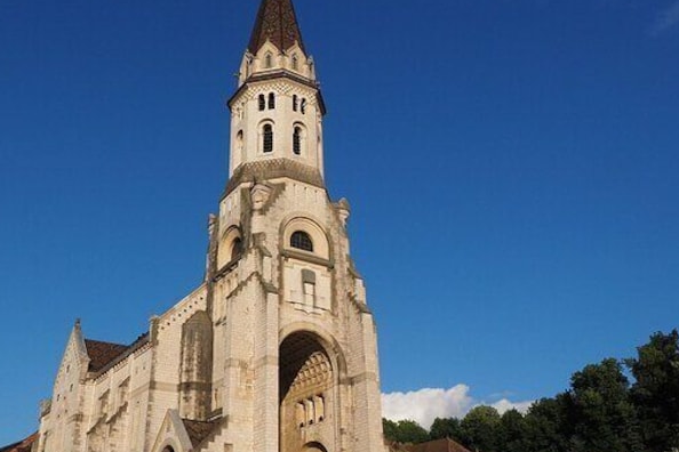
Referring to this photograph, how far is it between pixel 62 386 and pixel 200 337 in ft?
61.8

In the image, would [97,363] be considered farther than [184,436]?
Yes

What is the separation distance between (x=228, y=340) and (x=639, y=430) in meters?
35.6

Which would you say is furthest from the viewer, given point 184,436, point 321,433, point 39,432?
point 39,432

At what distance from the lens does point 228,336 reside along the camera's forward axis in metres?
32.4

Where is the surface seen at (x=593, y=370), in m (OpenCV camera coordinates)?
(20.70, 11.85, 57.00)

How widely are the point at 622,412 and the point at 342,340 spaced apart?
94.8 ft

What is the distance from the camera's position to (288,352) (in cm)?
3743

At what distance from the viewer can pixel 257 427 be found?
30095 millimetres

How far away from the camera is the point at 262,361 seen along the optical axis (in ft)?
103

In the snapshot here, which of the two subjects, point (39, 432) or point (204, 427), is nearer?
point (204, 427)

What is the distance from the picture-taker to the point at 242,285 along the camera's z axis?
33.4 m

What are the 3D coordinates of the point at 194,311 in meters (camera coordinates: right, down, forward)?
(-7.89, 4.63, 36.57)

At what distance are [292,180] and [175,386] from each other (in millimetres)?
12890

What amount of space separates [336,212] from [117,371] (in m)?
16.2

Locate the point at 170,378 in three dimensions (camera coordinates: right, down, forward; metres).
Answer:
(-8.64, 7.80, 34.17)

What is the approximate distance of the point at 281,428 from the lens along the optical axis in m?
37.7

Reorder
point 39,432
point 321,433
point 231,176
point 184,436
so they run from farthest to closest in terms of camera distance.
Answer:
point 39,432 → point 231,176 → point 321,433 → point 184,436

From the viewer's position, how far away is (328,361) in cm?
3551

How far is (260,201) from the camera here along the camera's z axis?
3597 cm

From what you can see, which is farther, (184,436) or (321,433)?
(321,433)

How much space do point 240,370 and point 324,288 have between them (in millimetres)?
7066

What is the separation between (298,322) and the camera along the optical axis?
34.6 meters
